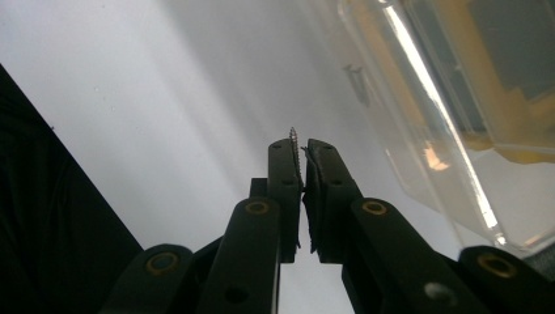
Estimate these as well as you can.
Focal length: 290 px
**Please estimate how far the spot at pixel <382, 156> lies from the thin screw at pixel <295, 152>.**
0.215 m

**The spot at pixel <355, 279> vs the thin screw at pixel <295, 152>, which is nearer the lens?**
The spot at pixel <355, 279>

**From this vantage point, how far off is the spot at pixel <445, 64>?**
0.190 m

